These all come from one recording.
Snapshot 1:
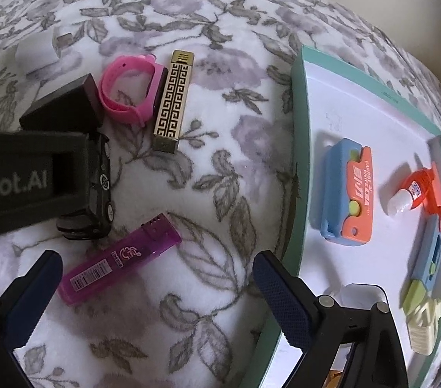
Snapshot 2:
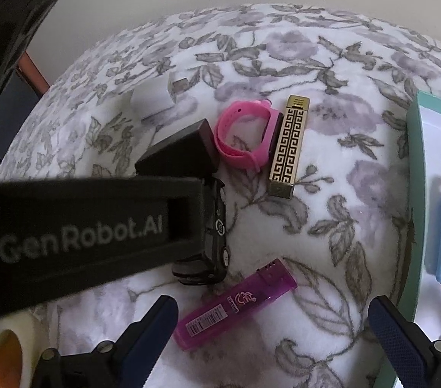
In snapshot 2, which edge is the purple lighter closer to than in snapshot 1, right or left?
Right.
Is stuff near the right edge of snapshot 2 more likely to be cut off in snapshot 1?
No.
